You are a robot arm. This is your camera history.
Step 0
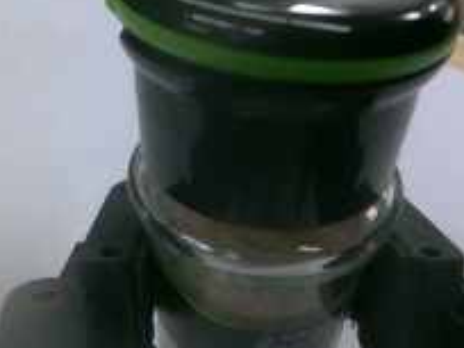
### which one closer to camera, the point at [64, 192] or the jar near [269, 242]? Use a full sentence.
Looking at the point at [64, 192] and the jar near [269, 242], what sits nearer the lens is the jar near [269, 242].

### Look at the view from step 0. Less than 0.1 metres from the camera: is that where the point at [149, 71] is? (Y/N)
Y

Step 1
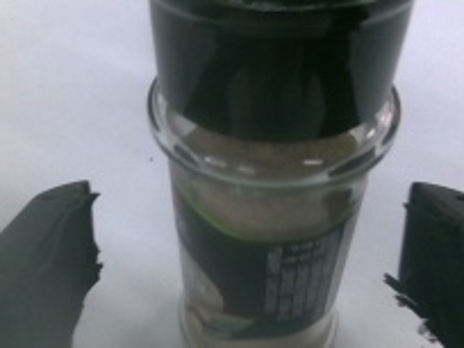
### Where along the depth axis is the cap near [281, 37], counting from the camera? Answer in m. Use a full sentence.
The cap near [281, 37] has a depth from the camera of 0.061 metres.

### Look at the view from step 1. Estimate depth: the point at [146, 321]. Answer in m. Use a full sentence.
Looking through the camera, the point at [146, 321] is about 0.139 metres away.

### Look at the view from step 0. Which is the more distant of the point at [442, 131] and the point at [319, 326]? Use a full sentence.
Looking at the point at [442, 131] and the point at [319, 326], the one further back is the point at [442, 131].

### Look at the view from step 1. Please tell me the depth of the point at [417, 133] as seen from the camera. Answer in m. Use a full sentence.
The image puts the point at [417, 133] at a depth of 0.198 metres.

